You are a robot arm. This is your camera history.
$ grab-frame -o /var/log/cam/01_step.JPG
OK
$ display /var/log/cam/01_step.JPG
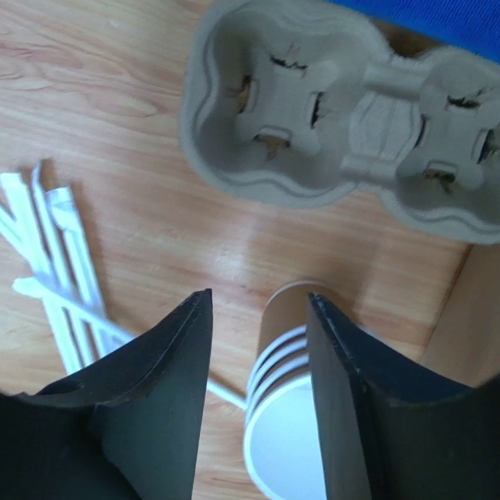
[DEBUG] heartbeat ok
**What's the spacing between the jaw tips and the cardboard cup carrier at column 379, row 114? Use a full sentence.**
The Euclidean distance from the gripper fingertips to the cardboard cup carrier at column 379, row 114 is 0.136 m.

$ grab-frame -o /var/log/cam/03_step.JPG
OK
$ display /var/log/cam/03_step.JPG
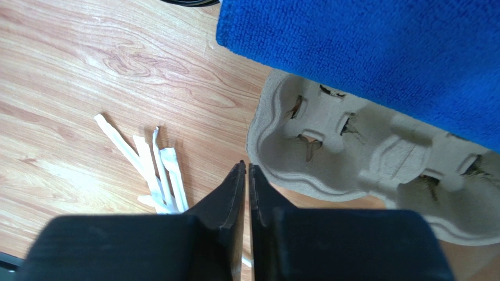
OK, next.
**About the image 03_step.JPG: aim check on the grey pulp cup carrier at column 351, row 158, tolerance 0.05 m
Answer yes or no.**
No

